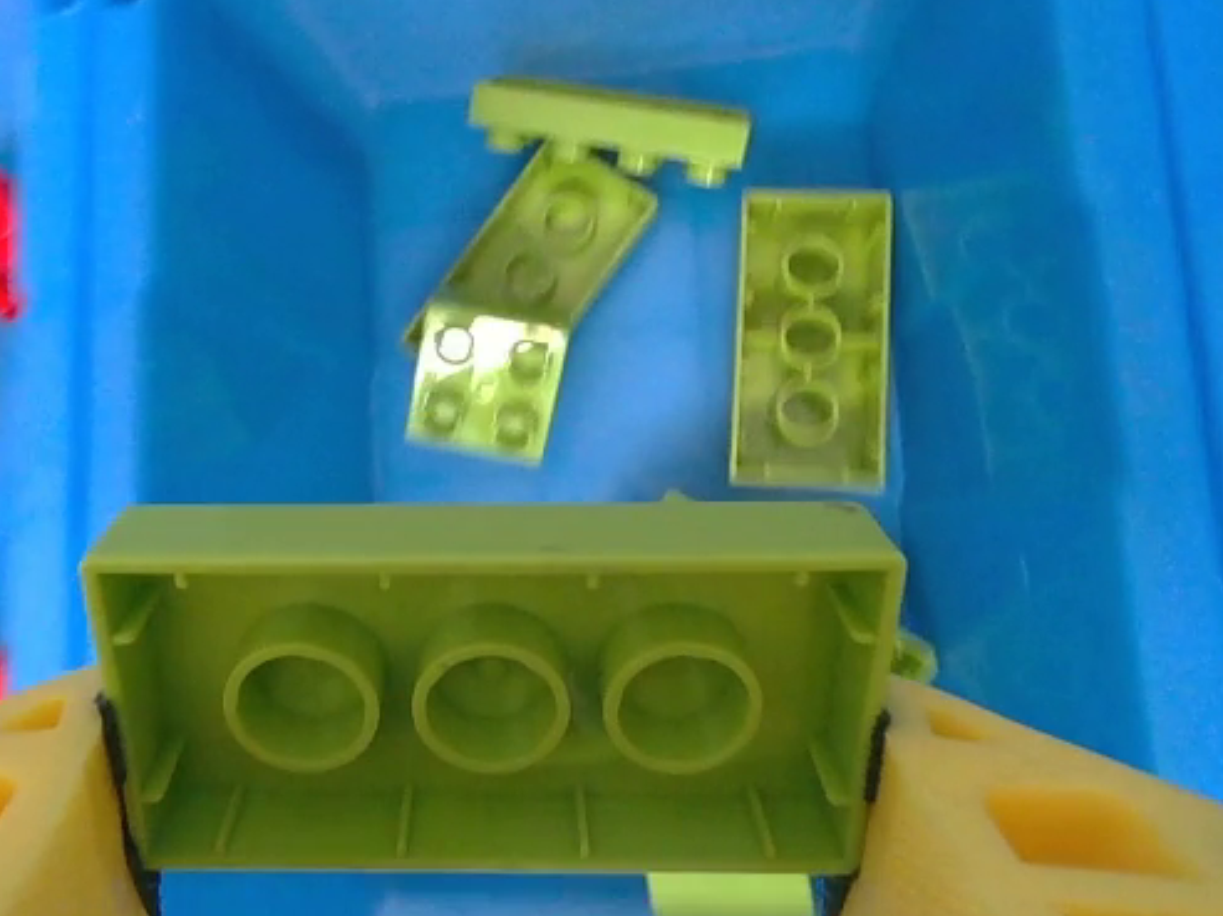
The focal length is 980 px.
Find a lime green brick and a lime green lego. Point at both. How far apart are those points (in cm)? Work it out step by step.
Lime green brick: at (564, 227), depth ≈ 23.5 cm
Lime green lego: at (641, 686), depth ≈ 8.4 cm
Difference across the image ≈ 6.4 cm
Depth difference = 23.5 − 8.4 = 15.1 cm
Straight-line distance = √(difference across the image² + depth difference²) = √(6.4² + 15.1²) = 16.4 cm
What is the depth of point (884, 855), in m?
0.06
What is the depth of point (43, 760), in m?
0.07
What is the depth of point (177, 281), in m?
0.16
